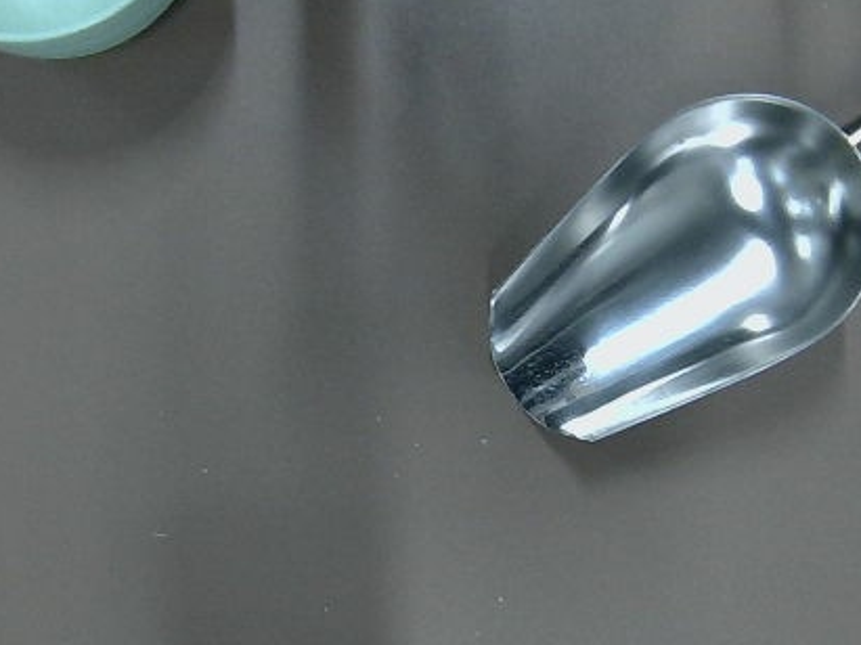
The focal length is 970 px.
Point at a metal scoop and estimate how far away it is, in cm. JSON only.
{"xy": [723, 248], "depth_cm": 36.8}
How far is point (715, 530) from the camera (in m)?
0.38
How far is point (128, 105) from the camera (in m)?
0.41
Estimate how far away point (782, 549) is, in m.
0.37
